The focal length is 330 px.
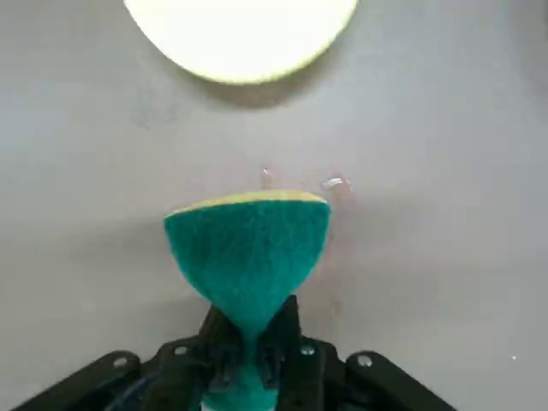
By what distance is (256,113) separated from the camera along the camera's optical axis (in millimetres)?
206

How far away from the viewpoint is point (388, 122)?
20.4 centimetres

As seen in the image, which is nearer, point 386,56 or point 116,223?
point 386,56

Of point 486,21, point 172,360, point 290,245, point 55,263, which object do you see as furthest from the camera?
point 55,263

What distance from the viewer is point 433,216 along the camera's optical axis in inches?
8.38

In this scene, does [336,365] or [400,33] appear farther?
[400,33]

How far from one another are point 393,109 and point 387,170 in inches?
1.49

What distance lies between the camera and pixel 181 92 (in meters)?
0.20

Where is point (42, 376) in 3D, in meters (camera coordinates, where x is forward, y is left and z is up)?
(0.240, 0.171, -0.122)

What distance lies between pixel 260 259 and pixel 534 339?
22.2 cm

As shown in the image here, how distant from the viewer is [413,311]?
22.4 centimetres

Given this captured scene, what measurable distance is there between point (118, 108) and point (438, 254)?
0.23m

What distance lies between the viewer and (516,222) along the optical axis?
0.694 feet

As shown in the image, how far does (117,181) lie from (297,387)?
7.16 inches

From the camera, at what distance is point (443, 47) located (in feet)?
0.65

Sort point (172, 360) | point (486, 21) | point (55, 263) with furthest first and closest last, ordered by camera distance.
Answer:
point (55, 263), point (486, 21), point (172, 360)

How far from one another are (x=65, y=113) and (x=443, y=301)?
0.28m

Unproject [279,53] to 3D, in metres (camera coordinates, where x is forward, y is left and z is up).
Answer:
(0.192, -0.002, 0.091)

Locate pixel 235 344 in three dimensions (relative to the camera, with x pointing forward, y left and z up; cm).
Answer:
(11.3, 1.4, -4.6)

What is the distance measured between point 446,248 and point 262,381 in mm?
157

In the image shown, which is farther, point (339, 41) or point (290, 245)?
point (339, 41)

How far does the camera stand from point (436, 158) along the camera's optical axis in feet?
0.68

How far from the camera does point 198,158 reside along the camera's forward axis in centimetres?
21.1
